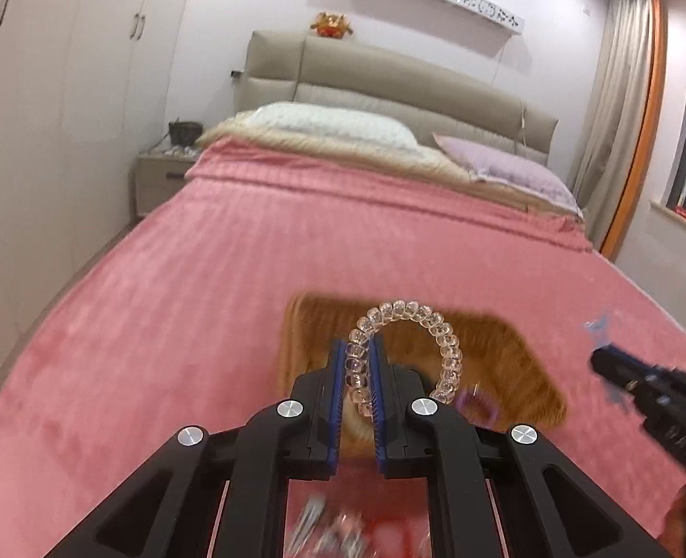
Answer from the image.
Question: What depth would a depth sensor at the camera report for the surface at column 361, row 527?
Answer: It's about 7.8in away.

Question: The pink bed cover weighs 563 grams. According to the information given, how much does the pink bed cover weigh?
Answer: The pink bed cover weighs 563 grams.

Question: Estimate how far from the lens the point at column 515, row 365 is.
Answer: 13.5in.

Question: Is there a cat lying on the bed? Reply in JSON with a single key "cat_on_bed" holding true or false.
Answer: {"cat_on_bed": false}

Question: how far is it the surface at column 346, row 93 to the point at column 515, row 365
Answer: ~60.4in

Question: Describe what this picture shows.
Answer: A black gripper holds a clear, beaded-looking coil ring above a brown container on a bed with a pink cover, in a bedroom with white cupboards and a curtain.

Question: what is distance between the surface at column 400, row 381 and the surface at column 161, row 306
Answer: Approximately 14.5in.

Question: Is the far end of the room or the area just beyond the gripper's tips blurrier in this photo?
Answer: The area beyond the tips

